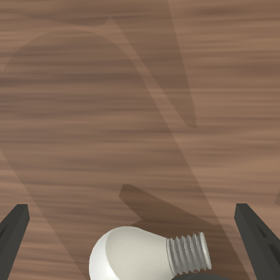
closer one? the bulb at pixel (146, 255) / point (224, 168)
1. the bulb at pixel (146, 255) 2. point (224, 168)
1
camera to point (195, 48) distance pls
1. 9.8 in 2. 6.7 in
2
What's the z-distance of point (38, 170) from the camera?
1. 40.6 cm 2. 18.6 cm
2
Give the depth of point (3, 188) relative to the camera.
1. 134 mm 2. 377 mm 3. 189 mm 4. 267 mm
3
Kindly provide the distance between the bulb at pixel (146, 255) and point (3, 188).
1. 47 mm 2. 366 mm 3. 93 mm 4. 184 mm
3
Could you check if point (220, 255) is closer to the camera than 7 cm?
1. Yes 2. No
2
